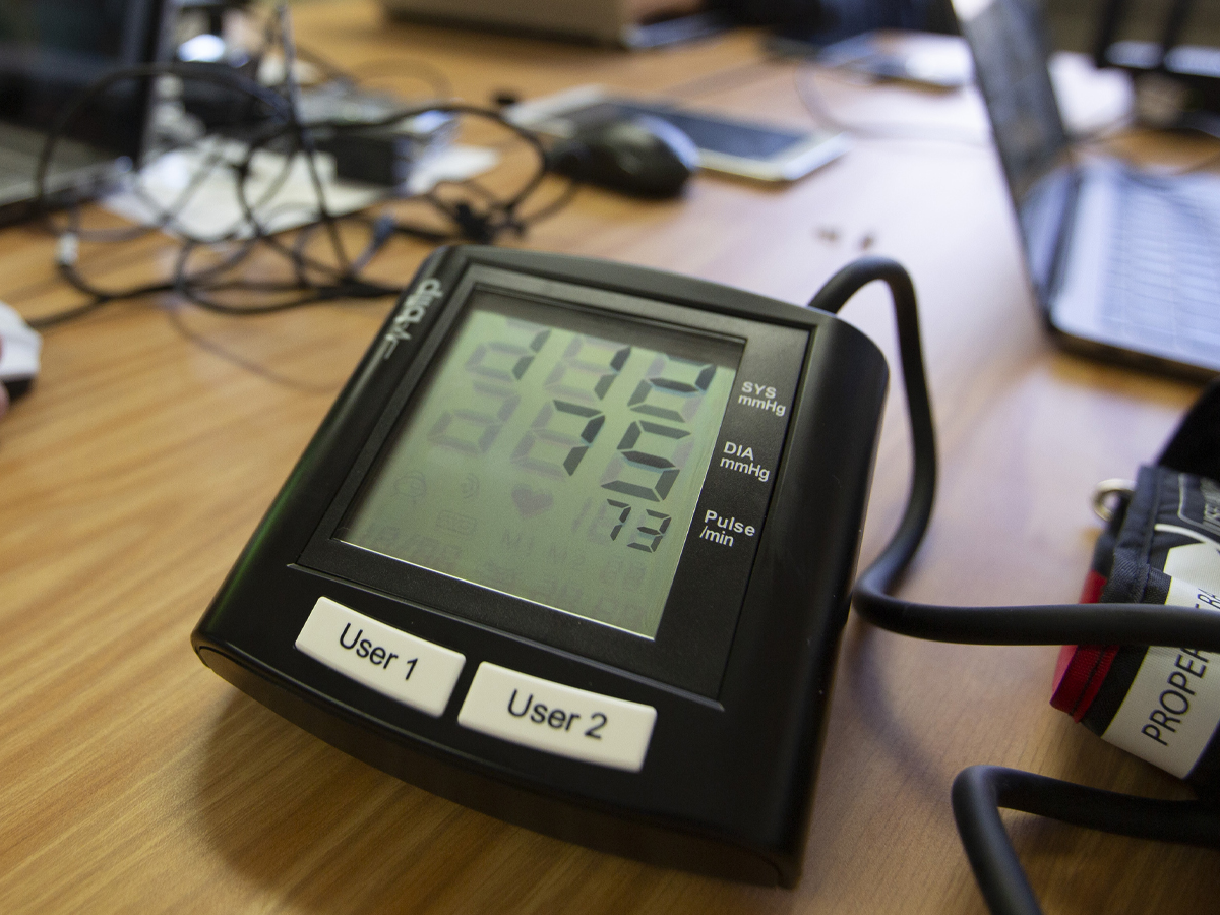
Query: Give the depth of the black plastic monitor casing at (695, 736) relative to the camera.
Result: 20.4 cm
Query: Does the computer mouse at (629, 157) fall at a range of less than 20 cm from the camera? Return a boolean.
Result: False
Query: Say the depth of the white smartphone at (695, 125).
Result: 55.6 cm
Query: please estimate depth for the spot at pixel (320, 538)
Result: 23.7 cm
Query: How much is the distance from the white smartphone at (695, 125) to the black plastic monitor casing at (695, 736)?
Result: 41.5 cm
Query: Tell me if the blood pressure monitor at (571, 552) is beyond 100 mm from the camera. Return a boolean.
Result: True
